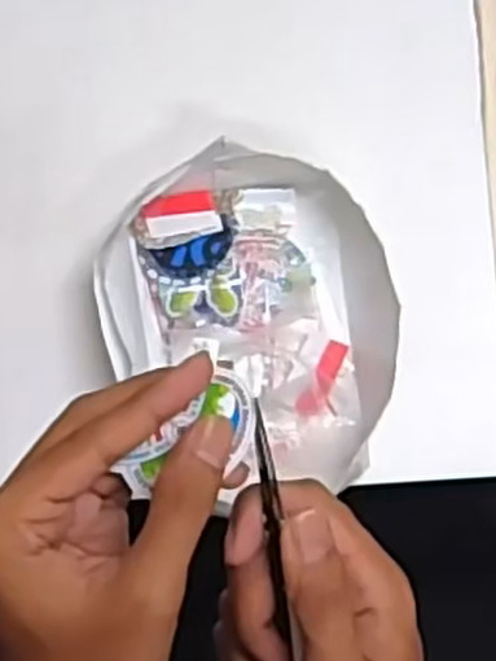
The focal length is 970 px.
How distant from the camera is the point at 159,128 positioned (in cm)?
59.1

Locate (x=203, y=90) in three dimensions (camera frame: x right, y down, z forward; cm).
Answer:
(-2.8, -14.6, 60.0)

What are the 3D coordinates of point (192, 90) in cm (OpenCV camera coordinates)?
(-3.5, -14.6, 60.0)

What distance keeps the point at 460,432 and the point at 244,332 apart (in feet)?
0.46

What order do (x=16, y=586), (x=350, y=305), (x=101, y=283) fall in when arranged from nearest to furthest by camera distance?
(x=16, y=586)
(x=101, y=283)
(x=350, y=305)

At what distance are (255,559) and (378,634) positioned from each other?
52mm

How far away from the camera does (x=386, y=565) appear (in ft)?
1.18

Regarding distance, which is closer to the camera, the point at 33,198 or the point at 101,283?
the point at 101,283

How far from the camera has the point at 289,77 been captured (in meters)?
0.60

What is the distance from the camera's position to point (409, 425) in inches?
22.36

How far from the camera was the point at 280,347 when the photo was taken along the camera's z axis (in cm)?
55.5

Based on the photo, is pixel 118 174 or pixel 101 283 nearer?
pixel 101 283

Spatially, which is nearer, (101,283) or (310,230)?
(101,283)

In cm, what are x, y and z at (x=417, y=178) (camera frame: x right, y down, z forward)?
(10.1, -9.0, 59.3)

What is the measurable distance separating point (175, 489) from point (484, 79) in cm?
39.0

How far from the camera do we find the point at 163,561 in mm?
315

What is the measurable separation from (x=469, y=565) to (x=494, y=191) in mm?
259

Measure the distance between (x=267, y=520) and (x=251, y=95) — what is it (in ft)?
1.07

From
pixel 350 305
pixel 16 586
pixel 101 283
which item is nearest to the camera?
pixel 16 586

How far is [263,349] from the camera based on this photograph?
554 mm

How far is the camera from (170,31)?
1.989ft

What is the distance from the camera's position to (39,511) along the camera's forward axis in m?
0.32

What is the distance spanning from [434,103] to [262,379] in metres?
0.20
